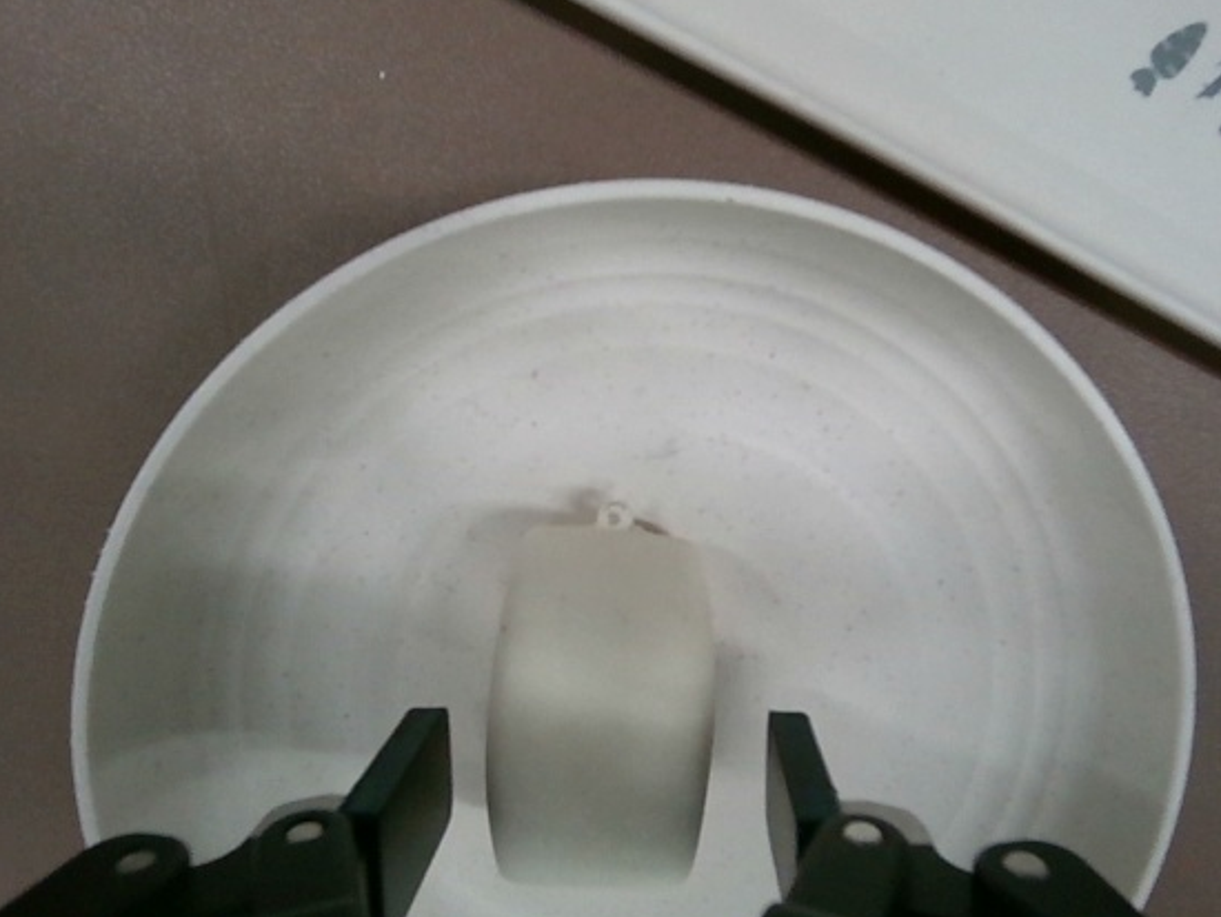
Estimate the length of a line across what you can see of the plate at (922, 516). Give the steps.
Physical size ≈ 19.0 cm
Edges: (95, 578), (1183, 586)
Size in pixels = √((1183 - 95)² + (586 - 578)²) = 1088 px
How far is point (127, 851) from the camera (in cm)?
10.6
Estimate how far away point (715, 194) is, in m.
0.13
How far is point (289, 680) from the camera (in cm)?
16.7
